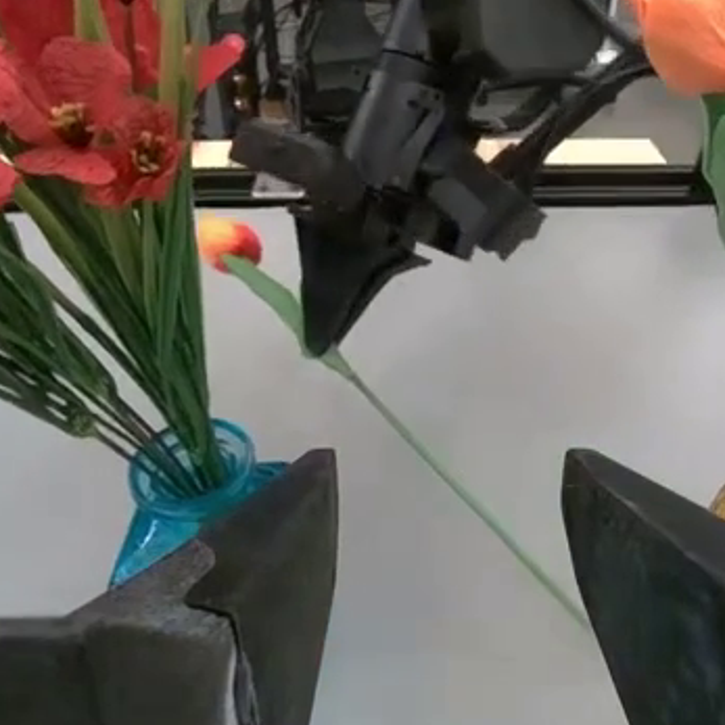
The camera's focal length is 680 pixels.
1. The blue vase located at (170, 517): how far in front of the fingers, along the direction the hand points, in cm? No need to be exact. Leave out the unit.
11
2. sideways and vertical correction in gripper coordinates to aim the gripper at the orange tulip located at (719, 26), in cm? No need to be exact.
6 right, then 7 up
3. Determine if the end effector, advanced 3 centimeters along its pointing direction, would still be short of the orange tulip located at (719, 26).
Yes
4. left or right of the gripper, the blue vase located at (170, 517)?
left
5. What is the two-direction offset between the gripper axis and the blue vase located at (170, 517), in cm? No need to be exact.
9 left, then 8 down
